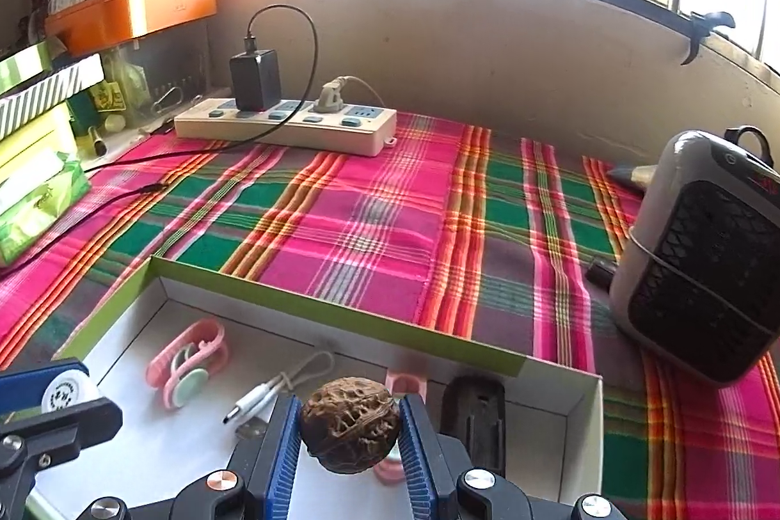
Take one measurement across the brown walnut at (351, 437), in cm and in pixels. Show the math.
Physical size ≈ 2.9 cm
Edges: (345, 376), (355, 473)
Size in pixels = sqrt((355 - 345)^2 + (473 - 376)^2) = 98 px
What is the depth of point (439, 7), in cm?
38.0
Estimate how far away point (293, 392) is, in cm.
18.1
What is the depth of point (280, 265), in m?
0.246
